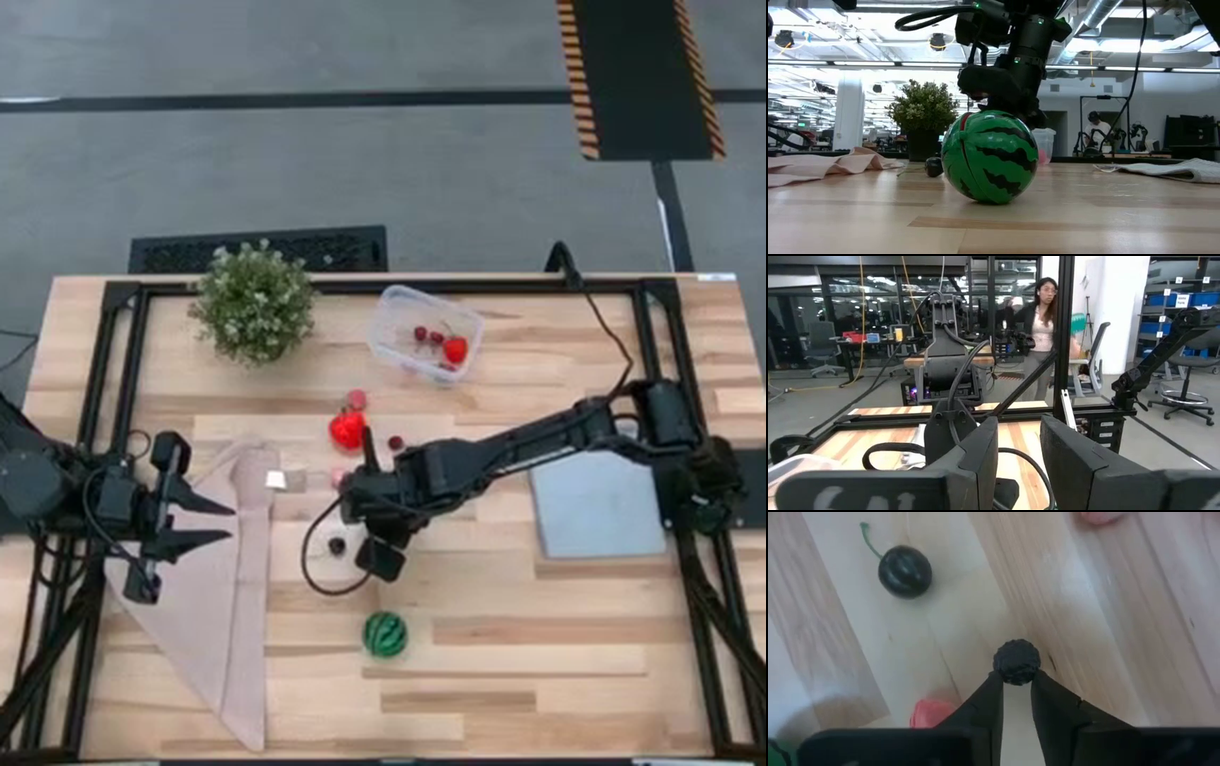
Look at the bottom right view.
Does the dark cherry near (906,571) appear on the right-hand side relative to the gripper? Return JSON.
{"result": false}
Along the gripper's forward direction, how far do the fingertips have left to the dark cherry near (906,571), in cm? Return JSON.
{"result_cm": 1.7}
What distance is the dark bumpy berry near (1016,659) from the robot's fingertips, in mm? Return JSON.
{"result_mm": 10}
